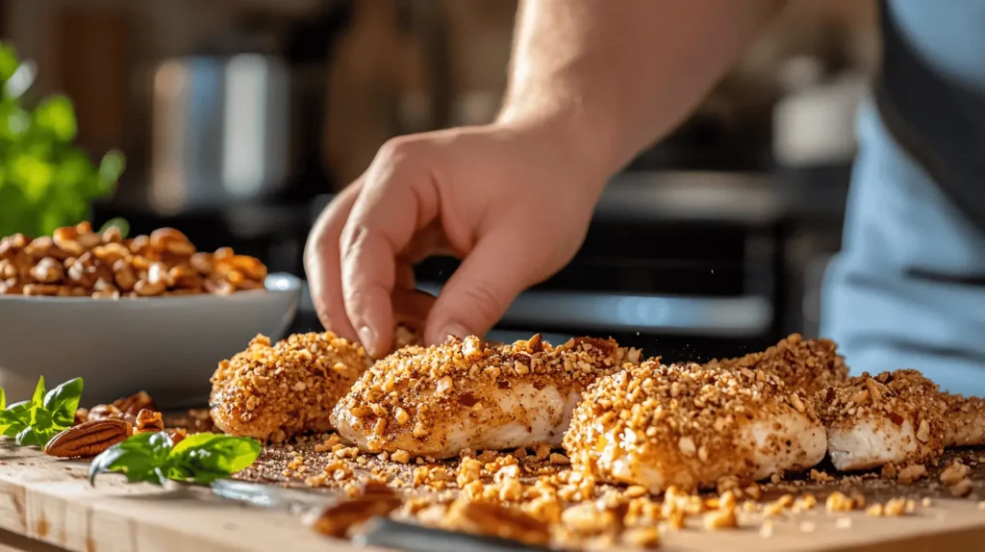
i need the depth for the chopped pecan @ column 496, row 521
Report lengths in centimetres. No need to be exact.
Approximately 54 cm
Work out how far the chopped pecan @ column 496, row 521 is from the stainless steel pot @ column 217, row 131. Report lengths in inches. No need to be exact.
Approximately 67 in
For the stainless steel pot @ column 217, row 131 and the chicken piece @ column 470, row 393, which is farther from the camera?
The stainless steel pot
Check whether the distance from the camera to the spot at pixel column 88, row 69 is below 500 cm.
Yes
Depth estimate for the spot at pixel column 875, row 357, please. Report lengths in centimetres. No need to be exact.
Approximately 97 cm
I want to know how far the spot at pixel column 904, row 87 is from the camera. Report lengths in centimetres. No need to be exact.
Approximately 96 cm
